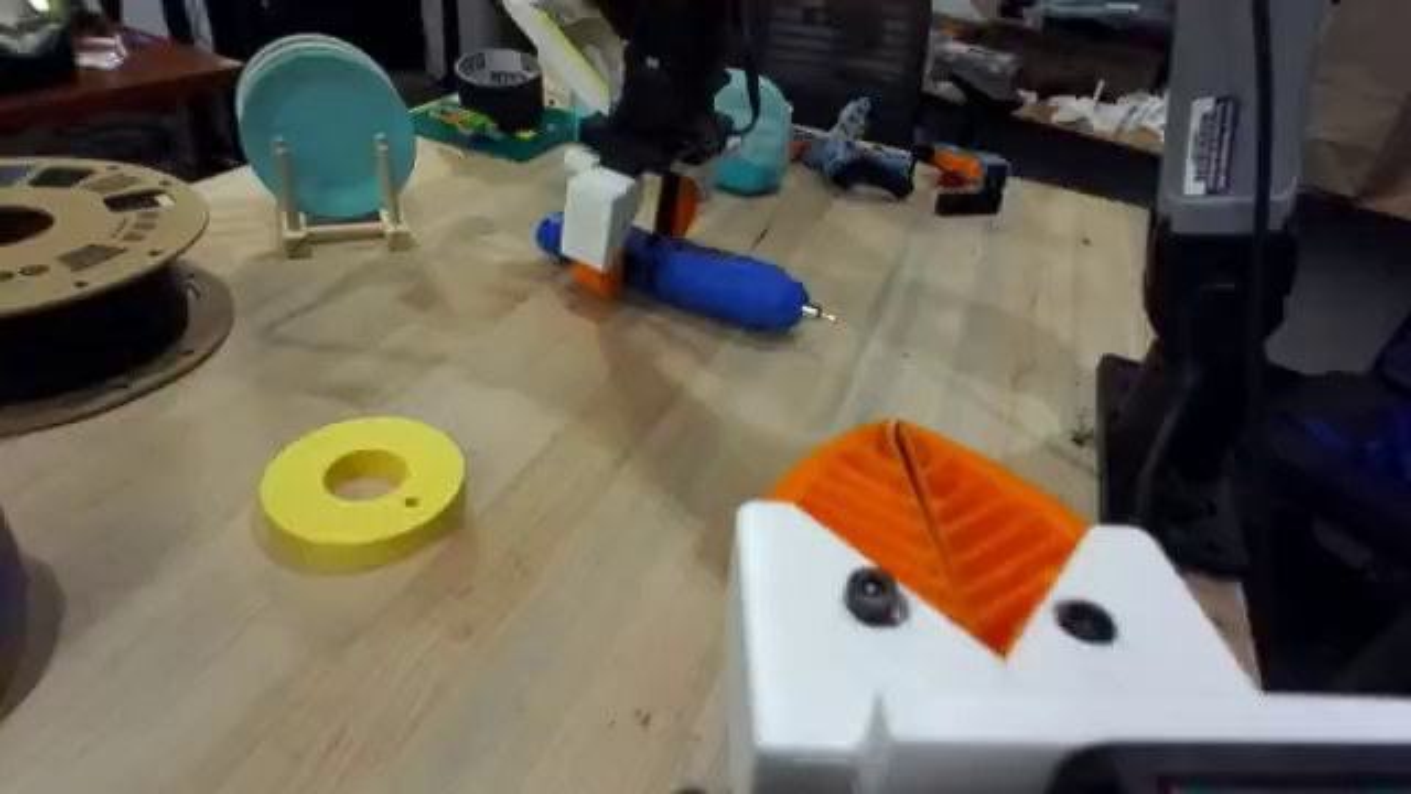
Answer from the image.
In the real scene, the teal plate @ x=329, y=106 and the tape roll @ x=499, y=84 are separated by 24 cm, point to point.
